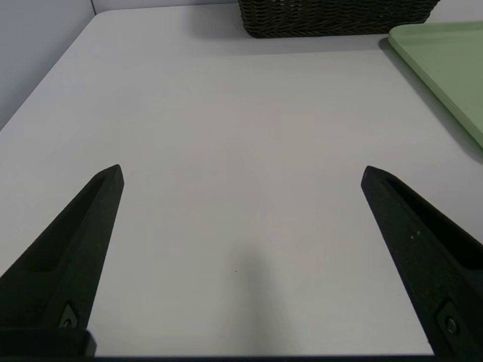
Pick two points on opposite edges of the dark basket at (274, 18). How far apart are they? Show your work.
Real span ~ 23.4 cm
Edges: (242, 18), (426, 18)
Span in pixels = 426 - 242 = 184 px
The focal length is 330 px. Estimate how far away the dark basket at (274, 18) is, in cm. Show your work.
Depth = focal length * real span / span in pixels = 330 * 23.4 / 184 = 42.0 cm
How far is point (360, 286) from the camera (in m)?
0.186
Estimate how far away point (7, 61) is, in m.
0.356
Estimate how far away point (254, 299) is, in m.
0.185
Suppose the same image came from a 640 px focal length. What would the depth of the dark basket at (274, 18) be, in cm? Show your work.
Depth = focal length * real span / span in pixels = 640 * 23.4 / 184 = 81.4 cm
